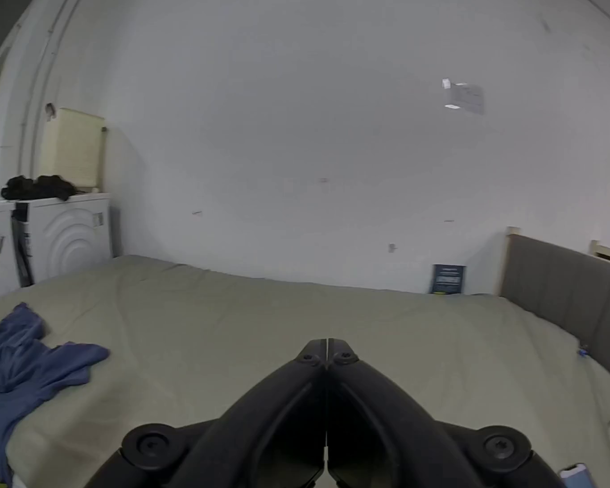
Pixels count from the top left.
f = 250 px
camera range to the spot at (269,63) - 105 cm
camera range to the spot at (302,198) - 115 cm
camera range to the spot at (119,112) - 123 cm
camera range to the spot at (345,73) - 101 cm
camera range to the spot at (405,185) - 107 cm
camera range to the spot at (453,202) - 104 cm
